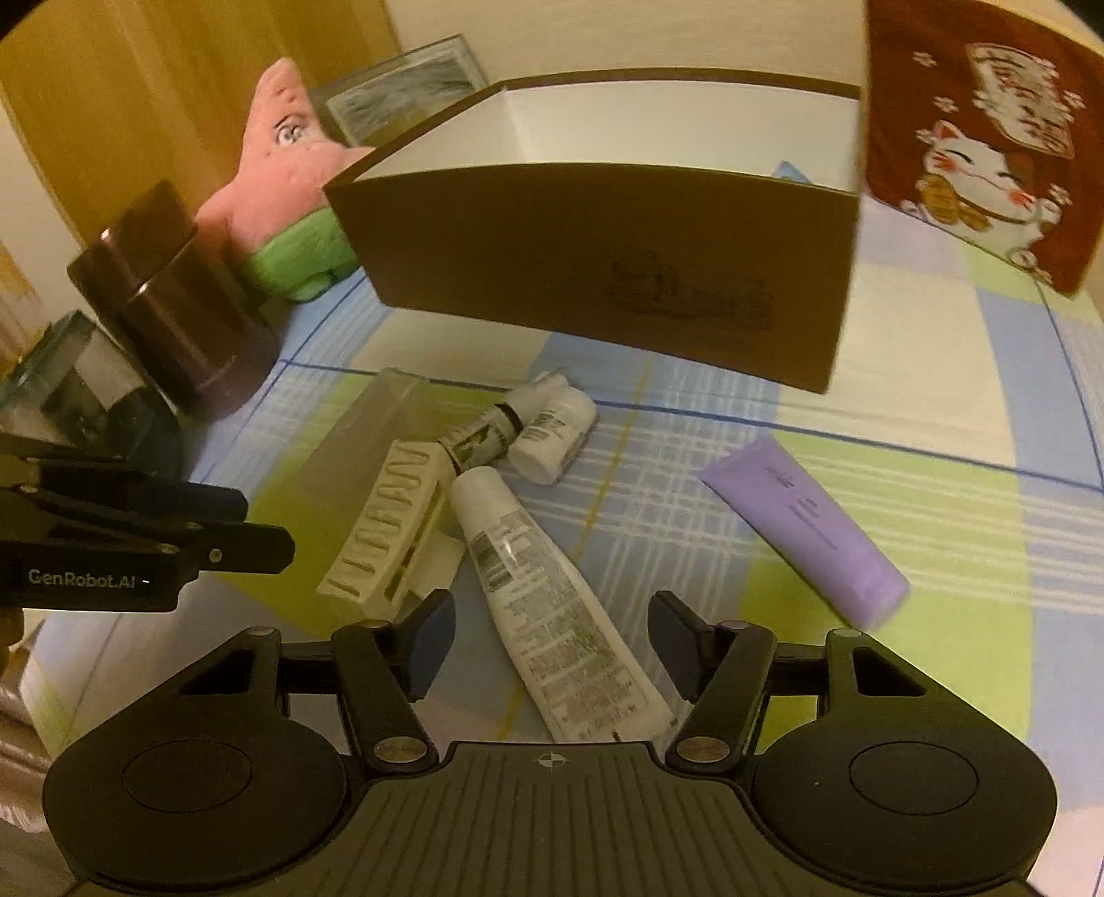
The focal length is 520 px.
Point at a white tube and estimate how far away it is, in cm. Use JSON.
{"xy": [588, 686], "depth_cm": 18.9}
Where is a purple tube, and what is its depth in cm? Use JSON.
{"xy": [760, 481], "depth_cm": 22.0}
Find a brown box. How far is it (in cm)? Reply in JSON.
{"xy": [619, 207], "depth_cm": 21.7}
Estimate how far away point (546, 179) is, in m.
0.221
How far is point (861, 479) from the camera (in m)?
0.217
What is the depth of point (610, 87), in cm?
36.1
